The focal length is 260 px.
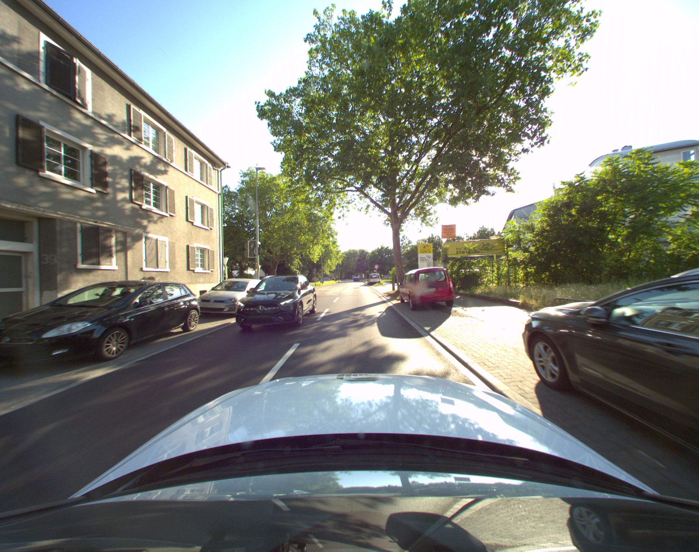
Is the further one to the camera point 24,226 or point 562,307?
point 24,226

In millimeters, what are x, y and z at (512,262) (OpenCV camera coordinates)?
(10137, -741, 16767)

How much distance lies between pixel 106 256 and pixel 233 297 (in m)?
5.05

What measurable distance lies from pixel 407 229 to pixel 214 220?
14948 mm

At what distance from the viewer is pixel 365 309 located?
37.0 feet

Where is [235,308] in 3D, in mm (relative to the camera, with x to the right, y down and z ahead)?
(-4603, 1312, 10114)

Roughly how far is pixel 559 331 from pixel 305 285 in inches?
297

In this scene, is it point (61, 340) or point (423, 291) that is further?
point (423, 291)

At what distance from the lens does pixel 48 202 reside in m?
8.33

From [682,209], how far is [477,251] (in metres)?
9.82

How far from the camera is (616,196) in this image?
14246mm

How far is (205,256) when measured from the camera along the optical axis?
1710cm

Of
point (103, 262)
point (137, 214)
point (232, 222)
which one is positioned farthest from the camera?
point (232, 222)

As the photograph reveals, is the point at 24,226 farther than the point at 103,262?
No

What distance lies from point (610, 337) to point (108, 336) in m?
7.53

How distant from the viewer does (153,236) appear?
1262 cm

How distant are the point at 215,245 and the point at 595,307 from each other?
64.8 ft

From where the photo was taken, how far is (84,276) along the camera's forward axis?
9227mm

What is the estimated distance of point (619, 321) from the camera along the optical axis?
91.8 inches

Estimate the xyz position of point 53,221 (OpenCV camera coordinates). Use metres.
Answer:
(-9.65, -1.66, 8.38)

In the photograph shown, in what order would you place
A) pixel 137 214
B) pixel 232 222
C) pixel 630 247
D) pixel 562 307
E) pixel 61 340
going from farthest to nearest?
pixel 232 222 → pixel 630 247 → pixel 137 214 → pixel 61 340 → pixel 562 307

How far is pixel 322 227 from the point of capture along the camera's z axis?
4242 centimetres

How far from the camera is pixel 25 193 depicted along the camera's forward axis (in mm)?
7764
